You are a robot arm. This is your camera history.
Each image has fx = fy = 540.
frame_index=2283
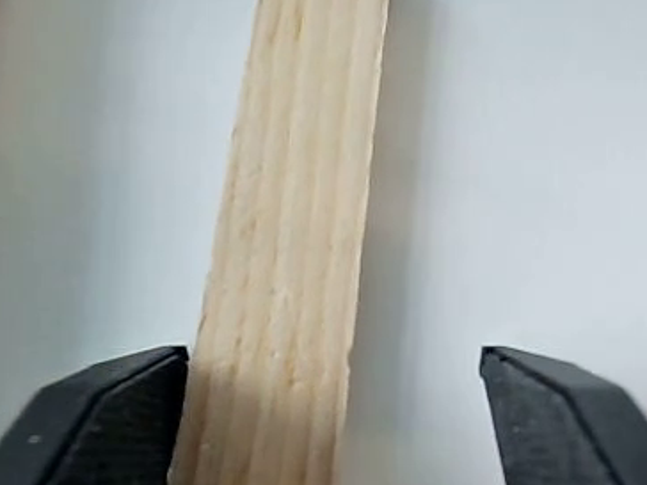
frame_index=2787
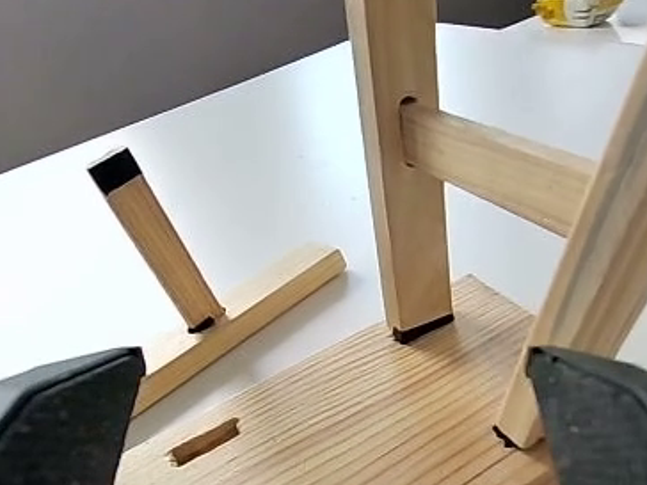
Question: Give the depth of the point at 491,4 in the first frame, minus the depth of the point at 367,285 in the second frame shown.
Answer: -24.1 cm

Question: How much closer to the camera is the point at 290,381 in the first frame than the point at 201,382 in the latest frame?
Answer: 24.1 cm

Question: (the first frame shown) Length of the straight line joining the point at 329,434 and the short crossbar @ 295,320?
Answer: Around 2.1 cm

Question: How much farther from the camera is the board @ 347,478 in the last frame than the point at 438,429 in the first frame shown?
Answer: 11.9 cm

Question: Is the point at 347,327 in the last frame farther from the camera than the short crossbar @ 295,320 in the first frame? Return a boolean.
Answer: True

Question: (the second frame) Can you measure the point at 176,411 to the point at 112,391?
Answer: Around 24.9 cm

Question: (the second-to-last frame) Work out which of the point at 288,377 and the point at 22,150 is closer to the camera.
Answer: The point at 288,377

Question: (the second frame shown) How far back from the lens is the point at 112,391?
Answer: Around 8.7 cm

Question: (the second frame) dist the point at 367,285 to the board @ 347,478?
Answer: Around 17.5 cm

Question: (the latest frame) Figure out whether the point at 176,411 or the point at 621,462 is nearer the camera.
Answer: The point at 621,462

